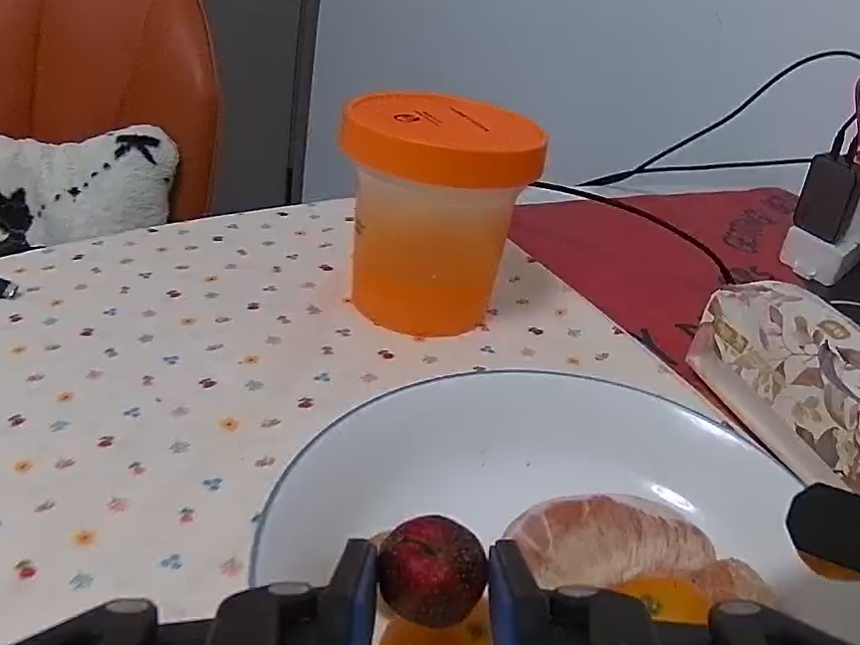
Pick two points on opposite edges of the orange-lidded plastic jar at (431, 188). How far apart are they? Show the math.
True size ≈ 12.7 cm
Endpoints: (399, 330), (453, 97)
Size in pixels = sqrt((453 - 399)^2 + (330 - 97)^2) = 239 px
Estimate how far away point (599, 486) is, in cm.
28.6
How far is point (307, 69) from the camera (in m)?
1.68
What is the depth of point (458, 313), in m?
0.38
